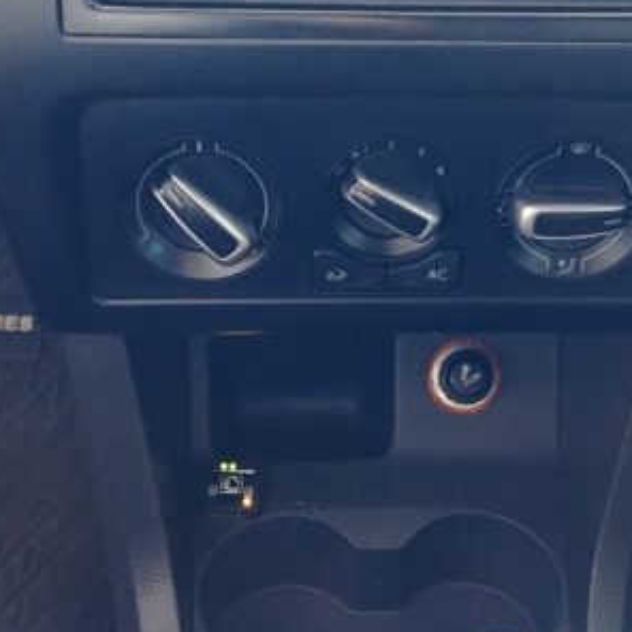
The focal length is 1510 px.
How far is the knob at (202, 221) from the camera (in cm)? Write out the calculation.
Edges: (202, 144), (202, 282)
True span ≈ 3.9 cm
Span in pixels = 282 − 144 = 138 px
Depth = focal length × true span ÷ span in pixels = 1510 × 3.9 ÷ 138 = 42.7 cm
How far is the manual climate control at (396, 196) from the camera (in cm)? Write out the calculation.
Edges: (390, 142), (391, 263)
True span ≈ 3.4 cm
Span in pixels = √((391 − 390)² + (263 − 142)²) = 121 px
Depth = focal length × true span ÷ span in pixels = 1510 × 3.4 ÷ 121 = 42.4 cm
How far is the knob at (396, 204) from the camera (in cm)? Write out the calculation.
Edges: (396, 142), (397, 264)
True span ≈ 3.5 cm
Span in pixels = √((397 − 396)² + (264 − 142)²) = 122 px
Depth = focal length × true span ÷ span in pixels = 1510 × 3.5 ÷ 122 = 43.3 cm
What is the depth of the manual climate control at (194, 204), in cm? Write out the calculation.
Edges: (202, 143), (202, 282)
True span ≈ 3.9 cm
Span in pixels = 282 − 143 = 139 px
Depth = focal length × true span ÷ span in pixels = 1510 × 3.9 ÷ 139 = 42.4 cm
